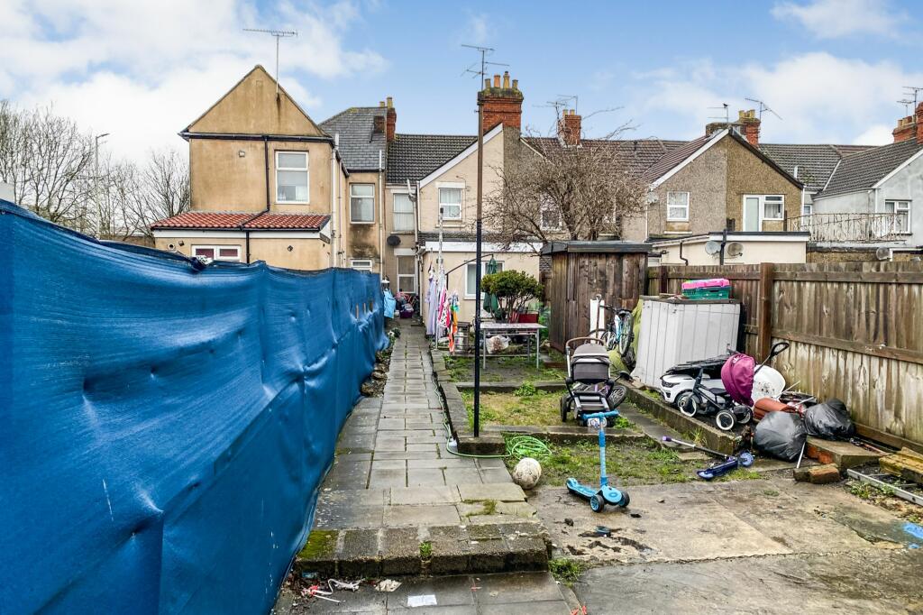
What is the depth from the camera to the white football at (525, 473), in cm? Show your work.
Opposite edges: (527, 457), (527, 490)
True span across the view ≈ 31.5 cm
Span in the image = 490 - 457 = 33 px
Focal length ≈ 600 px
Distance = focal length × true span / span in the image = 600 × 31.5 / 33 = 572.7 cm
